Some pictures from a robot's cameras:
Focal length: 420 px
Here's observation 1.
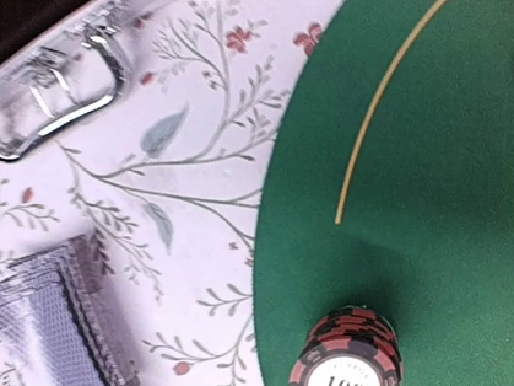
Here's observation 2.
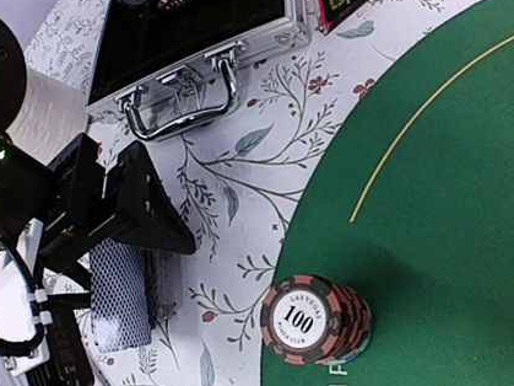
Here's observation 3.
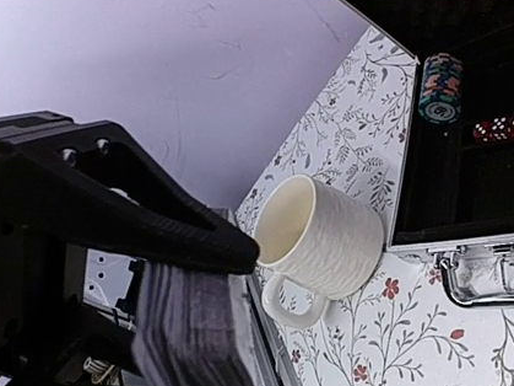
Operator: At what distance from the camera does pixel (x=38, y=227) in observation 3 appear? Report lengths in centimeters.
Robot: 10.3 centimeters
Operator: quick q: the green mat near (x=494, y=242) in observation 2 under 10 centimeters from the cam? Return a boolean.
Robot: false
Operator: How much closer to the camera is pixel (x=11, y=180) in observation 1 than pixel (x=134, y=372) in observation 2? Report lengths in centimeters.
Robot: 5.6 centimeters
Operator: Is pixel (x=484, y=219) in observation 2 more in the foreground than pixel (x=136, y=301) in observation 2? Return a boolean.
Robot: true
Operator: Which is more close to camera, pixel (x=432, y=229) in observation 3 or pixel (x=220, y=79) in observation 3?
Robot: pixel (x=432, y=229) in observation 3
